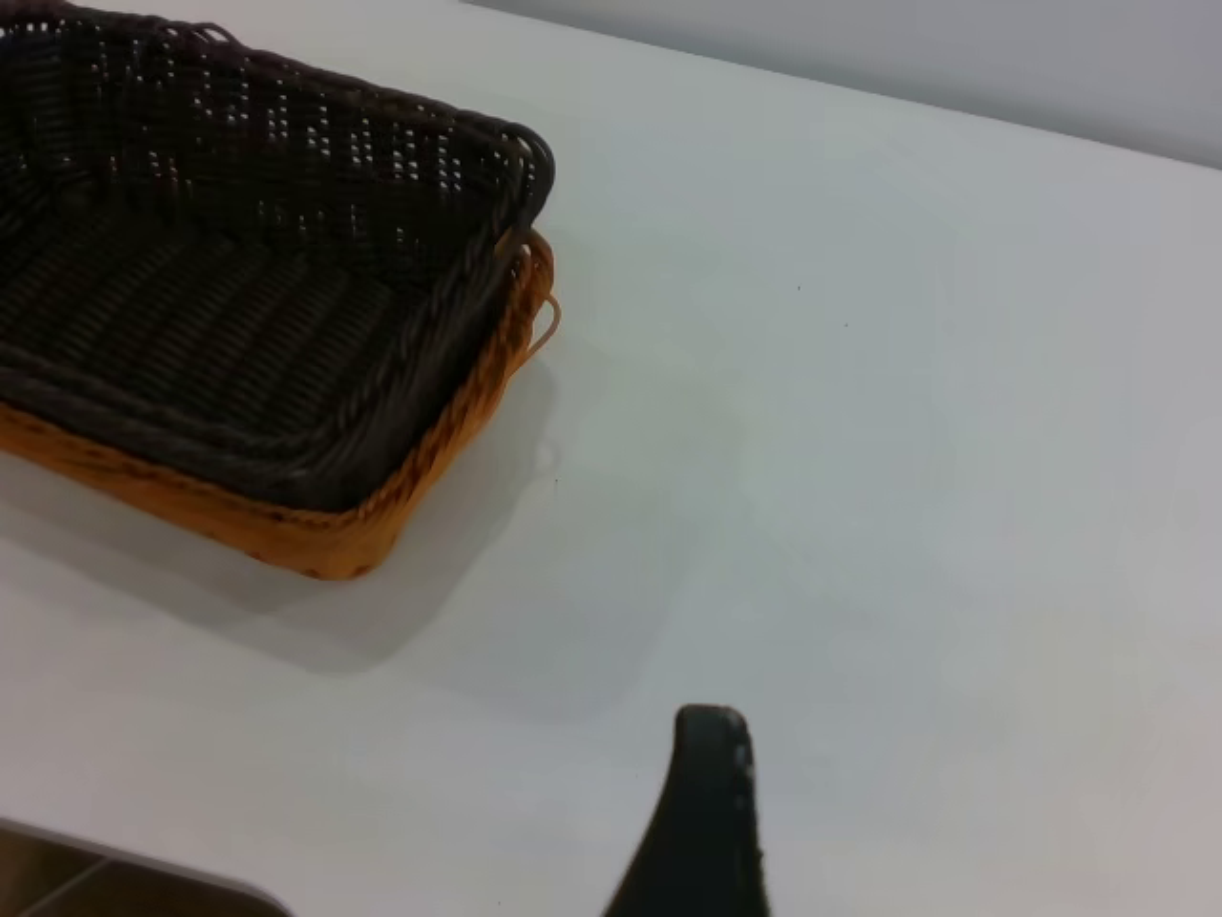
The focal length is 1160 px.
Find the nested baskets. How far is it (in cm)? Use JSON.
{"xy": [287, 323], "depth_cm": 57.2}
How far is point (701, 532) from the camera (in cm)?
53.4
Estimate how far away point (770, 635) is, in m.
0.506
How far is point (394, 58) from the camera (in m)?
0.705
